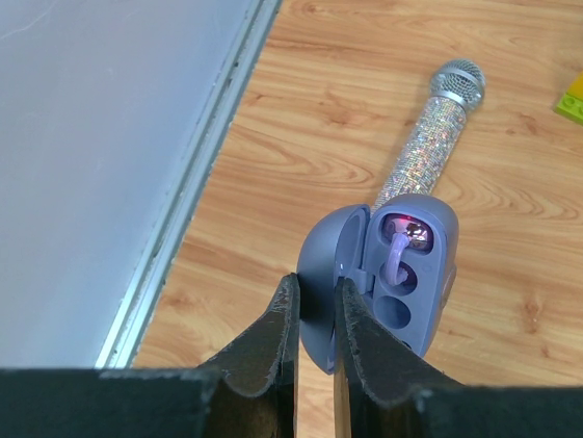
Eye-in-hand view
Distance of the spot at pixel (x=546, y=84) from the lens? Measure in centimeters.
~42.6 centimetres
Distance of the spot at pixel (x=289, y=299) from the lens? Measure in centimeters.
~11.8 centimetres
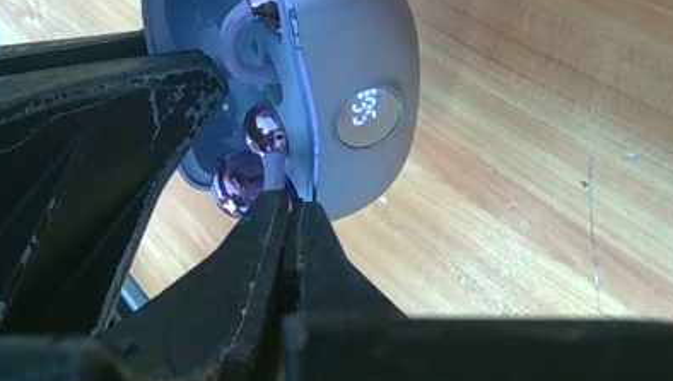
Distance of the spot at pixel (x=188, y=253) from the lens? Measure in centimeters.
~39.2 centimetres
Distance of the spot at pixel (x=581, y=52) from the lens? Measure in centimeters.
~14.4 centimetres
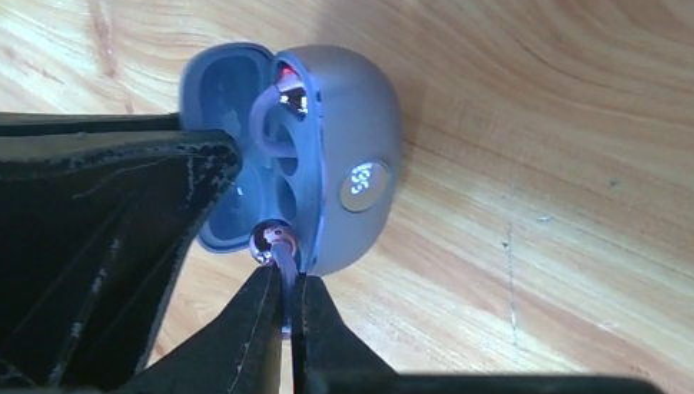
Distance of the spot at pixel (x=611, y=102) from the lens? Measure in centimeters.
~13.7 centimetres
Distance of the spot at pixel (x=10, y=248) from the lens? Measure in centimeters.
~10.2 centimetres
